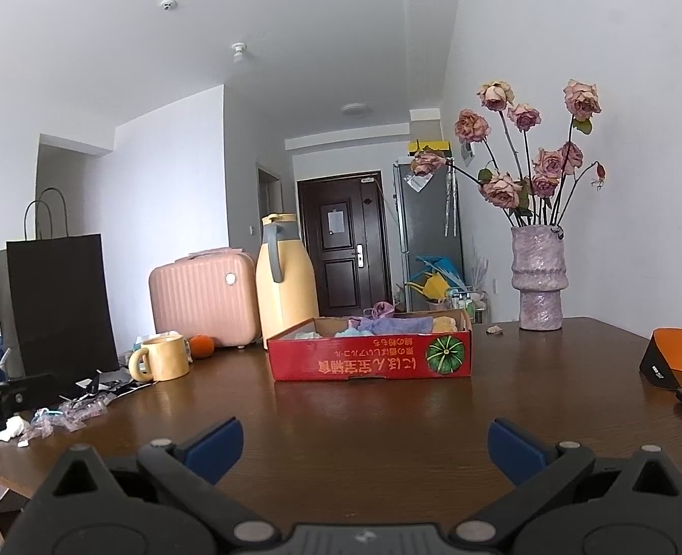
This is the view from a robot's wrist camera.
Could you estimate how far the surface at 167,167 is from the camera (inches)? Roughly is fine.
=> 126
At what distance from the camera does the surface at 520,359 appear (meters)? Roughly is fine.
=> 0.58
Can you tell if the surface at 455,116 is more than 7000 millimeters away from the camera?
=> No
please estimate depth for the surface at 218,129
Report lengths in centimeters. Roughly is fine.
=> 311
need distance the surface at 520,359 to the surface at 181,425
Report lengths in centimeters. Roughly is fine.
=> 54
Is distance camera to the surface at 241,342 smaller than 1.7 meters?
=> Yes
